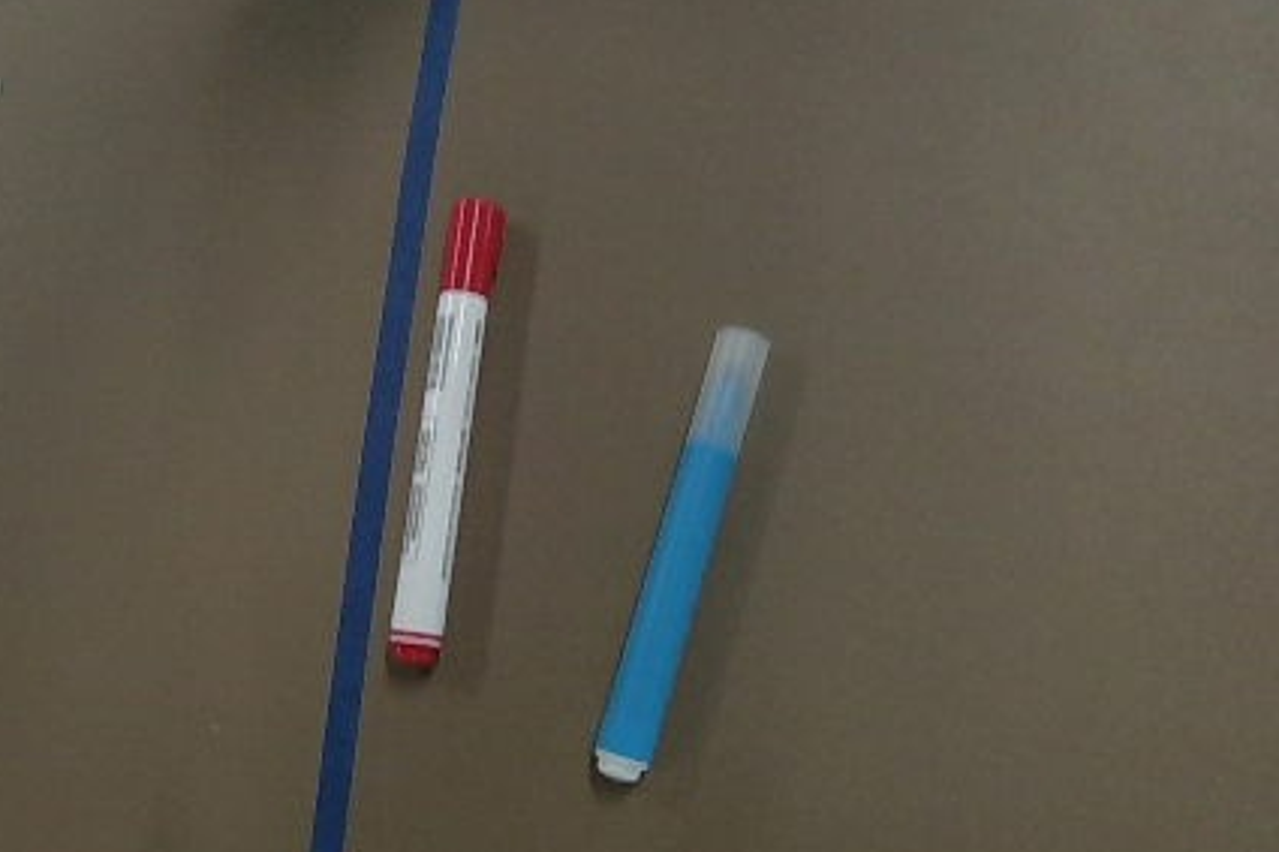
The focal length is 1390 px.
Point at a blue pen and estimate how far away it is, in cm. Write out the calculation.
Position in the image: (696, 498)
Edges: (615, 781), (748, 334)
Span in pixels = sqrt((748 - 615)^2 + (781 - 334)^2) = 466 px
Physical span ≈ 13.0 cm
Depth = focal length * physical span / span in pixels = 1390 * 13.0 / 466 = 38.8 cm
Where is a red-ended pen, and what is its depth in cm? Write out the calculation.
Position in the image: (476, 227)
Edges: (410, 667), (481, 200)
Span in pixels = sqrt((481 - 410)^2 + (667 - 200)^2) = 472 px
Physical span ≈ 14.0 cm
Depth = focal length * physical span / span in pixels = 1390 * 14.0 / 472 = 41.2 cm
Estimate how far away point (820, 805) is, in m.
0.37
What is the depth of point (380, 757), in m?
0.41
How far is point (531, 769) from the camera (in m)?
0.39
